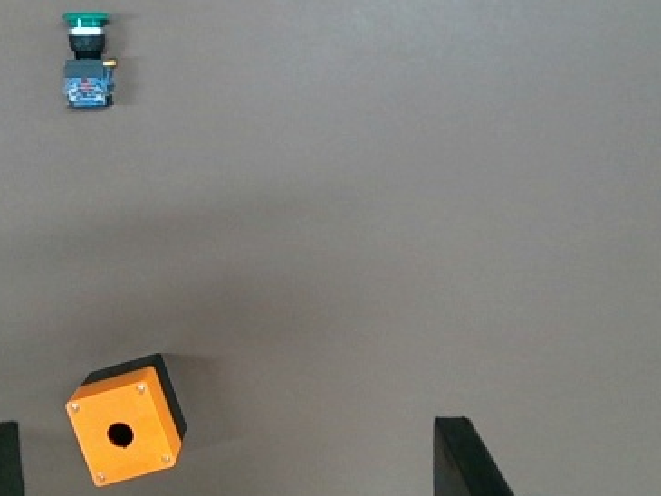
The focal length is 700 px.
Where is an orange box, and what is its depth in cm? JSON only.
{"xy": [127, 417], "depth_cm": 57.7}
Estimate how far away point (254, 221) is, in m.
0.616
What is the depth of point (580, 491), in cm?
63.2
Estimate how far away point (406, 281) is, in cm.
61.5
